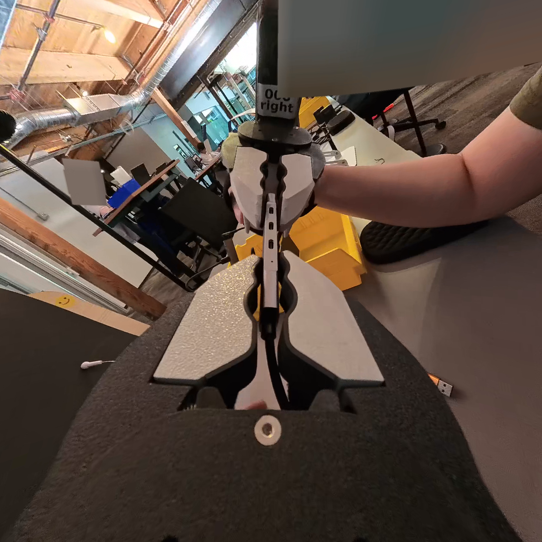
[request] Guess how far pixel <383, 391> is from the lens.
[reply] 2.4 inches
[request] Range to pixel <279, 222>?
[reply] 6.1 inches
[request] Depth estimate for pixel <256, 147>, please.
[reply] 8.1 inches
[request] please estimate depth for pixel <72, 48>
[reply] 148.5 inches
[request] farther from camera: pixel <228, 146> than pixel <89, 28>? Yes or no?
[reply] no
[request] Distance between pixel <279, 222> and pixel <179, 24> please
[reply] 260.7 inches
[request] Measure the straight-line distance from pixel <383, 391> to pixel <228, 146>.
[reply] 8.2 inches
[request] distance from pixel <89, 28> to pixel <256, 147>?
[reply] 234.5 inches
